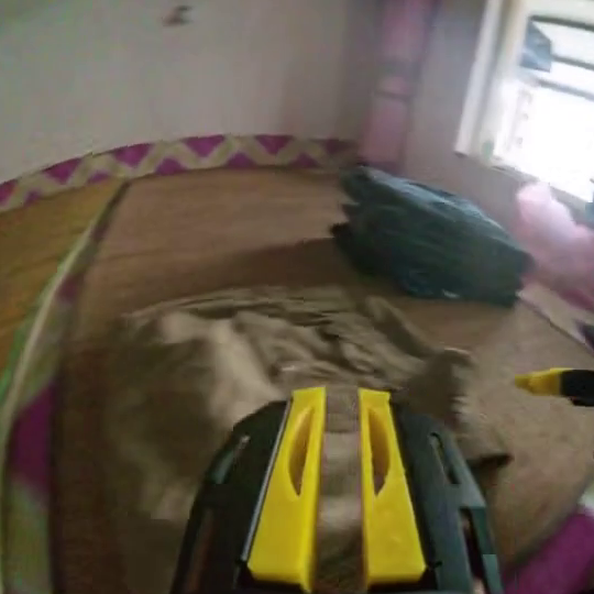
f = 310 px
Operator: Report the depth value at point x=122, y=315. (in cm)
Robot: 47.0 centimeters.
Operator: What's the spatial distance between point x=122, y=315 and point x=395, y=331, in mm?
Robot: 436 millimeters.
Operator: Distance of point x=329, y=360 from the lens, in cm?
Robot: 40.1 centimeters.
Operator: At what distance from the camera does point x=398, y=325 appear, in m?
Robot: 0.485 meters.
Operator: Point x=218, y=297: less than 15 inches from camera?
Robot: No.
